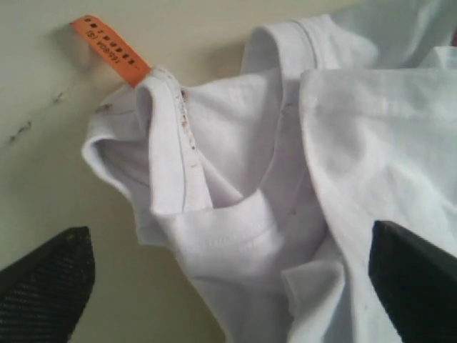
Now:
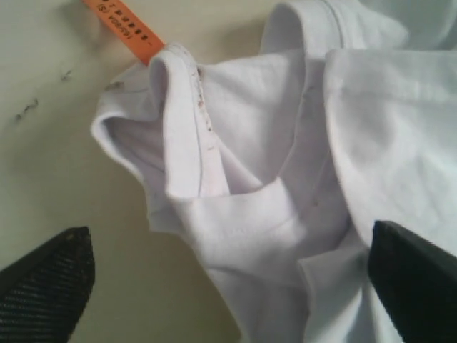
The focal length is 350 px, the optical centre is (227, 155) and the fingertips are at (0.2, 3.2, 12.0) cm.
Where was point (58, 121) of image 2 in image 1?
[51, 142]
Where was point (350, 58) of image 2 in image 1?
[323, 78]
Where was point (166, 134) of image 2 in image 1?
[151, 155]
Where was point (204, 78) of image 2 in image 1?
[188, 99]
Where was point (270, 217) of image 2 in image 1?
[250, 228]
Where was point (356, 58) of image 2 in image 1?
[329, 79]
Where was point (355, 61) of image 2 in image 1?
[327, 81]
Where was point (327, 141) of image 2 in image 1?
[303, 155]
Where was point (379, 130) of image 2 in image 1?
[351, 144]
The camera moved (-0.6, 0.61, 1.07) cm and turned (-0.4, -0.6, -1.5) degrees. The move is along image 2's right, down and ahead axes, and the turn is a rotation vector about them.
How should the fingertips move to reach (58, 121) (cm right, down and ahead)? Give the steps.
Same point in image 1: (51, 142)
Lens distortion: small
With the camera's turn undone = (51, 142) rotated by (0.4, 0.6, 1.5) degrees = (56, 135)
Shift in y = 135 - 121 = 14 px
Pixels from centre = 135 - 155 = -20 px
Depth = (focal length × move down - pixels from centre × move ahead) / shift = (350 × 0.61 - (-20) × 1.07) / 14 = (213.5 - (-21.4)) / 14 = 234.9 / 14 = 16.8 cm
Right of the camera = (x - centre x) × depth / focal length = (58 - 227) × 16.8 / 350 = -8.1 cm
Down from the camera = (y - centre y) × depth / focal length = (121 - 155) × 16.8 / 350 = -1.6 cm
From the fingertips = (right, down, depth) - fingertips = (-8.1, -1.6, 16.8) - (0.2, 3.2, 12.0) = (-8.3, -4.8, 4.8) cm
Between the fingers? no
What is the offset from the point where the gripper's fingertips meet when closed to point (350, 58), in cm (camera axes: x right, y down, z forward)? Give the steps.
Same point in image 1: (323, 78)
Lens distortion: small
With the camera's turn undone = (323, 78) rotated by (0.4, 0.6, 1.5) degrees = (329, 78)
Shift in x = 329 - 350 = -21 px
Pixels from centre = 329 - 227 = 102 px
Depth = (focal length × move right - pixels from centre × move ahead) / shift = (350 × (-0.6) - 102 × 1.07) / (-21) = (-210 - 109.14) / (-21) = -319.14 / (-21) = 15.2 cm
Right of the camera = (x - centre x) × depth / focal length = (350 - 227) × 15.2 / 350 = 5.3 cm
Down from the camera = (y - centre y) × depth / focal length = (58 - 155) × 15.2 / 350 = -4.2 cm
From the fingertips = (right, down, depth) - fingertips = (5.3, -4.2, 15.2) - (0.2, 3.2, 12.0) = (5.1, -7.4, 3.2) cm
Between the fingers? no
